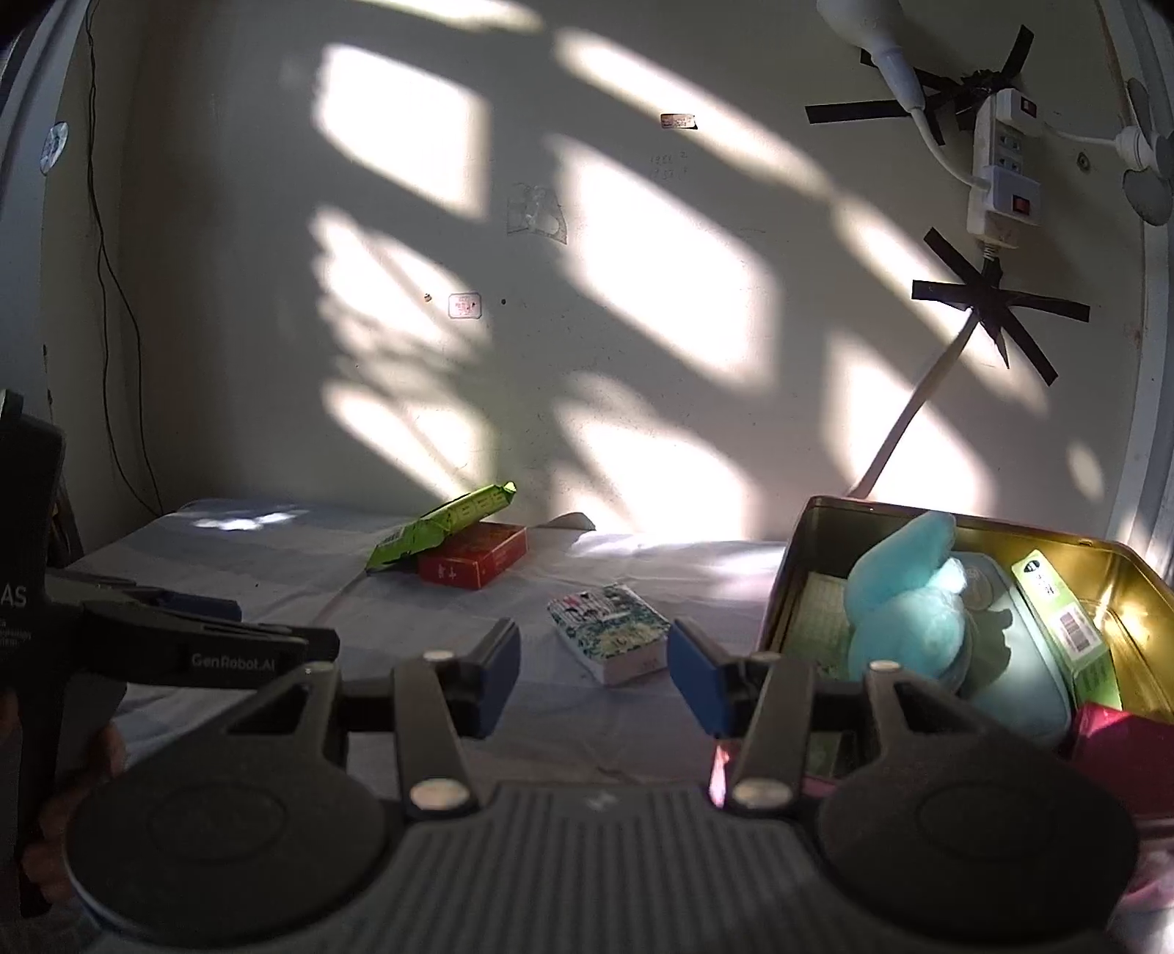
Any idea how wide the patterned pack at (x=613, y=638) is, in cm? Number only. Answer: 5.9
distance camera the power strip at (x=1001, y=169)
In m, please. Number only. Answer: 0.293
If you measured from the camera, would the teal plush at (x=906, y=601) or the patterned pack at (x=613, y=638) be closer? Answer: teal plush
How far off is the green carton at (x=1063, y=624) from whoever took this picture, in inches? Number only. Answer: 9.2
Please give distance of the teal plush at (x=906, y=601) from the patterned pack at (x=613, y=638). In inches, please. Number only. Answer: 6.3
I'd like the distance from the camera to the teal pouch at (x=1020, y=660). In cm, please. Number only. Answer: 22.6
